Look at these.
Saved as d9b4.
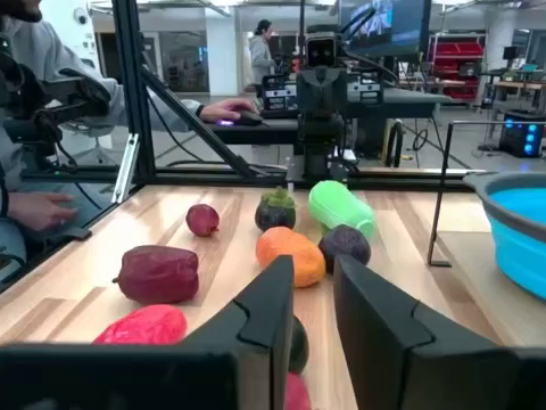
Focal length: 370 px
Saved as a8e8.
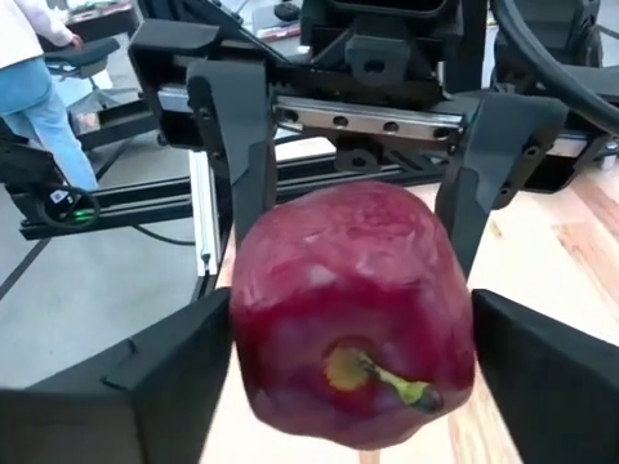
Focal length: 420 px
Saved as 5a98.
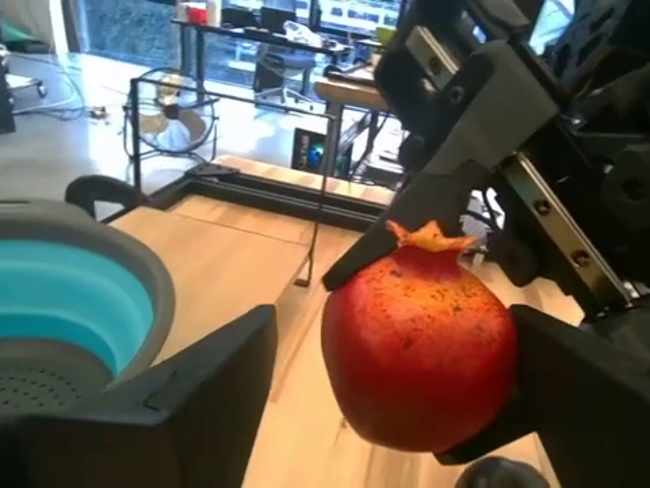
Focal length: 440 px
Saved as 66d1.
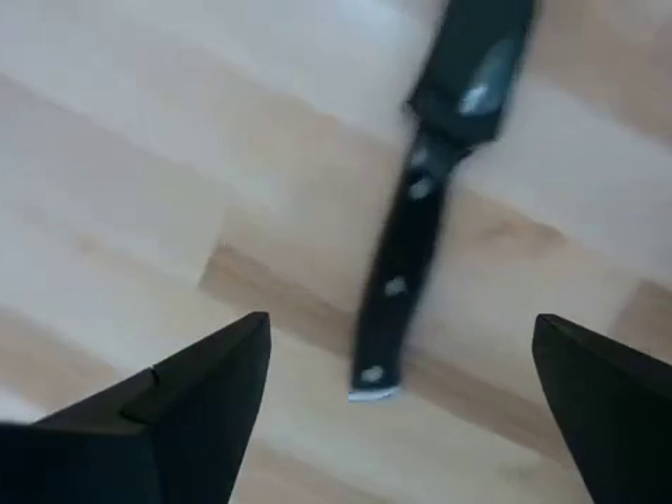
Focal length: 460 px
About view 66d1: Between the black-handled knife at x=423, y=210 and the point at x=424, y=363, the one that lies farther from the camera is the point at x=424, y=363.
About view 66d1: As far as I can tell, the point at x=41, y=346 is 21.3 cm from the camera.
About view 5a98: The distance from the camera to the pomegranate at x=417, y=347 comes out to 8.6 cm.
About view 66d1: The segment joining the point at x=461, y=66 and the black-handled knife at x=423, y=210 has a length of 5.0 cm.
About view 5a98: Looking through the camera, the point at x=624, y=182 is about 12.3 cm away.
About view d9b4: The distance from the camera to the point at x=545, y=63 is 439.6 cm.
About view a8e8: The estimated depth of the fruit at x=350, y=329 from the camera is 8.4 cm.
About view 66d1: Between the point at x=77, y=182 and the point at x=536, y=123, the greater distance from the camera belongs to the point at x=77, y=182.
